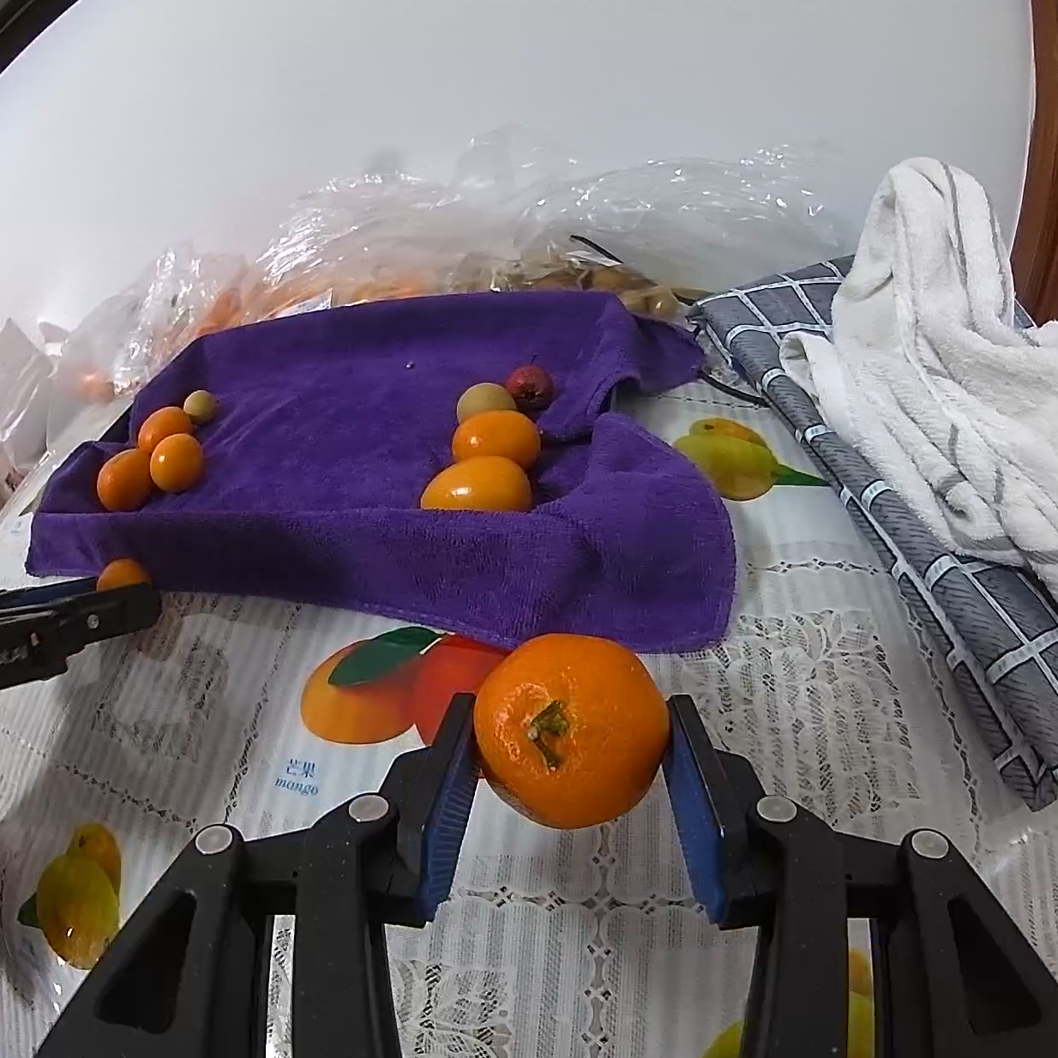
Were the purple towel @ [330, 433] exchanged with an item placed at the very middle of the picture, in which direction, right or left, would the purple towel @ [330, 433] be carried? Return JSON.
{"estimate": "right"}
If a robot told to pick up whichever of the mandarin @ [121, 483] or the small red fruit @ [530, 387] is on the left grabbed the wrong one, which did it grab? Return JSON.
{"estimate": "the small red fruit"}
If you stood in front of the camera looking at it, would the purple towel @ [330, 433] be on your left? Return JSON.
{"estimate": "no"}
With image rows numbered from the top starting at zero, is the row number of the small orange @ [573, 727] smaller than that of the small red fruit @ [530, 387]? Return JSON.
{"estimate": "no"}
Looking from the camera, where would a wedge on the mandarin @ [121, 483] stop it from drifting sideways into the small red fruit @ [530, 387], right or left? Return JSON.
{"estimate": "right"}
